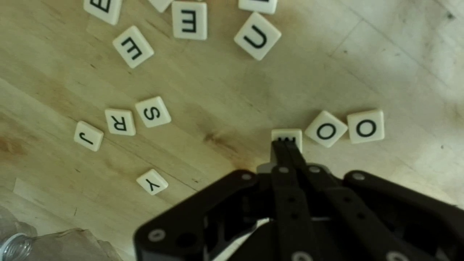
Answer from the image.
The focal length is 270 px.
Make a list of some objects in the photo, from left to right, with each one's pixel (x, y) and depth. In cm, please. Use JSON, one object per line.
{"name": "clear plastic bottle", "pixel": [16, 240], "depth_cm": 25.1}
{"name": "white letter tile", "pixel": [89, 136], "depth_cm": 19.5}
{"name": "white letter tile", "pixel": [119, 121], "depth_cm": 18.4}
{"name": "white letter tile", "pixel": [134, 48], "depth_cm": 15.6}
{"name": "white letter tile", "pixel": [151, 181], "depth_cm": 20.6}
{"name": "white letter tile", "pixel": [153, 112], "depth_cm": 17.5}
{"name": "white letter tile", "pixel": [189, 19], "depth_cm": 14.3}
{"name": "white letter tile", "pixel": [257, 36], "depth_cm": 14.1}
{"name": "white letter tile", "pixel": [326, 129], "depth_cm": 16.3}
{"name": "white letter tile", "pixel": [368, 126], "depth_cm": 15.8}

